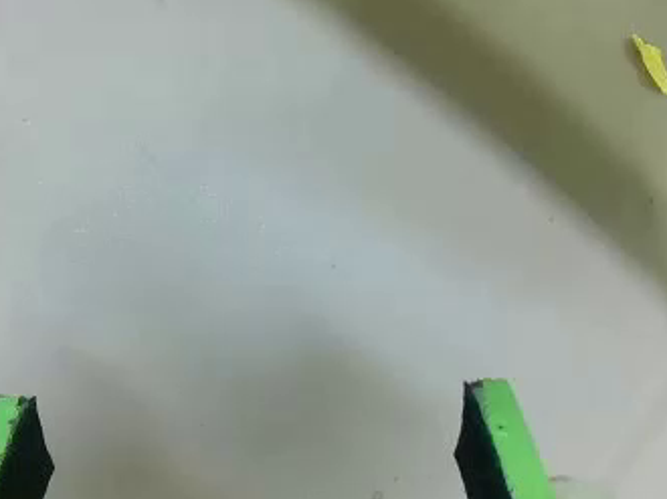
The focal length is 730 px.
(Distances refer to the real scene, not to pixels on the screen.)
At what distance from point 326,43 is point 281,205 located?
6.1 cm

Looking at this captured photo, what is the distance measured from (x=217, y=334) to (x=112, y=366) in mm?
37

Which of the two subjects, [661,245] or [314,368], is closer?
[314,368]

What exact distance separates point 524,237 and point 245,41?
126 mm

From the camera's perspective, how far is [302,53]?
0.252 metres

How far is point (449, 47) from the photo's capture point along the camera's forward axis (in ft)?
0.875

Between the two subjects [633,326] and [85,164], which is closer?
[85,164]

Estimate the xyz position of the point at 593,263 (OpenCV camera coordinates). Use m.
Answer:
(0.104, 0.007, 0.279)

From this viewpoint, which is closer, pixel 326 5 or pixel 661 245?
pixel 326 5

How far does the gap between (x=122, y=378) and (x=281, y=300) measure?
0.060m

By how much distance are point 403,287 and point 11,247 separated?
0.136 meters

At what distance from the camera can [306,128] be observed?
252mm

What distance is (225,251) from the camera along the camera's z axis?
0.244 metres

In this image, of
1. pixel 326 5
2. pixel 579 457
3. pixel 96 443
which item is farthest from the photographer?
pixel 579 457

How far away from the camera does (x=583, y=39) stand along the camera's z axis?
283 mm

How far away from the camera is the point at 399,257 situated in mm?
259

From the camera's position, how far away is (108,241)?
234mm

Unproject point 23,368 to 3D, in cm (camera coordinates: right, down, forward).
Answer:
(-10.2, 4.1, 22.6)

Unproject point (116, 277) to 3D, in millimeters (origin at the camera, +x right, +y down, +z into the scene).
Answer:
(-72, 10, 234)

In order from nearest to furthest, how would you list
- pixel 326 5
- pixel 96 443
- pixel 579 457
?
pixel 96 443 → pixel 326 5 → pixel 579 457

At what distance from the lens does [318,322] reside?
0.251 metres

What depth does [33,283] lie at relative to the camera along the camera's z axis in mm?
227

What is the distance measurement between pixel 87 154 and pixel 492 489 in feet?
0.579
